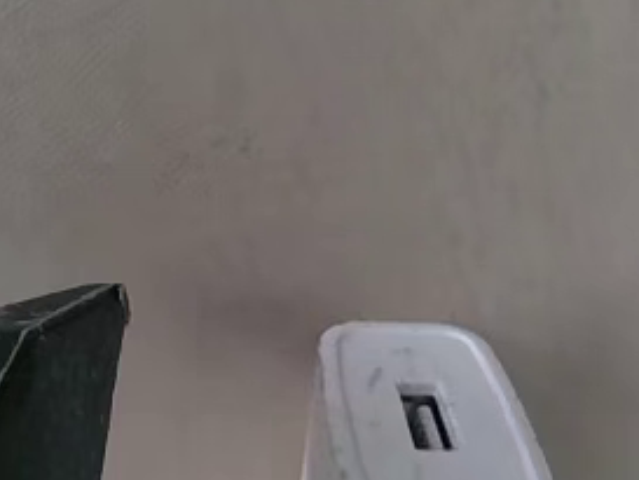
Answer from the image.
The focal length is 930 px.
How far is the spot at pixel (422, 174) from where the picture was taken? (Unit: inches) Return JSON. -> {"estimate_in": 4.7}
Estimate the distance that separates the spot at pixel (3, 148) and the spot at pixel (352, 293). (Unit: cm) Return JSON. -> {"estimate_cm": 4.8}
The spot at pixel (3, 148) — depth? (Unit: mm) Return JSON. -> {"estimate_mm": 109}
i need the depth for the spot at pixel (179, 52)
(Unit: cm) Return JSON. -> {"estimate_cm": 10.7}
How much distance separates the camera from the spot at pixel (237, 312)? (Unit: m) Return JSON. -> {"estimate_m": 0.123}
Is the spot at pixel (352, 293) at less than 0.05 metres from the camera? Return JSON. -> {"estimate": false}
